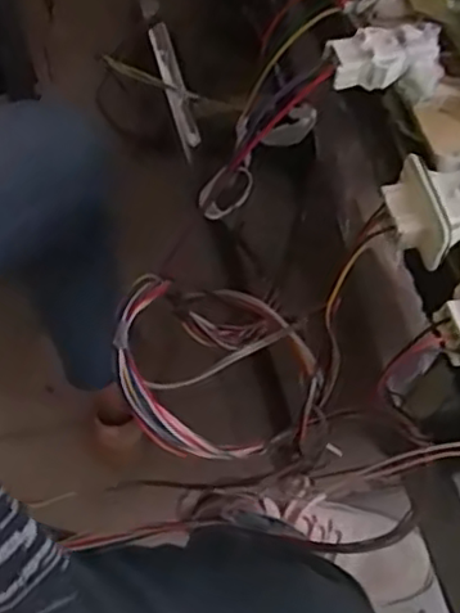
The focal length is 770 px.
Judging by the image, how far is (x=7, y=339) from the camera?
996 mm

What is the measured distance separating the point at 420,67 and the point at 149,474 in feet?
2.574

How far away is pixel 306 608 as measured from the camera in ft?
1.229

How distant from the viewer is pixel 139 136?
4.638 ft

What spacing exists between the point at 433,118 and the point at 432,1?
0.070 m

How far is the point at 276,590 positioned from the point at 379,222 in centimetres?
19.3

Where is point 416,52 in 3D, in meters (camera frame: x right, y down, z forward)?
(0.082, -0.113, 0.356)

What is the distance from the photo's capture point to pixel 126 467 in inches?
41.28

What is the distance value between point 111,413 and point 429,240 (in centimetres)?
76.2

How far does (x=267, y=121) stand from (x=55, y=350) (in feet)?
2.228

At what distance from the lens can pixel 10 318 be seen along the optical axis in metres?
0.987

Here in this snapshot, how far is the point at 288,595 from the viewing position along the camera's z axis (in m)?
0.383

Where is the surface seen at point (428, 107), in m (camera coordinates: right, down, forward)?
(0.090, -0.090, 0.364)

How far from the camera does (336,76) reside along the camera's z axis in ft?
1.171

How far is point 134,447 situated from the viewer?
1.041 m

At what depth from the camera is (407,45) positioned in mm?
356

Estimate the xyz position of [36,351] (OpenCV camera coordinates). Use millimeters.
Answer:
(-257, 60, 996)
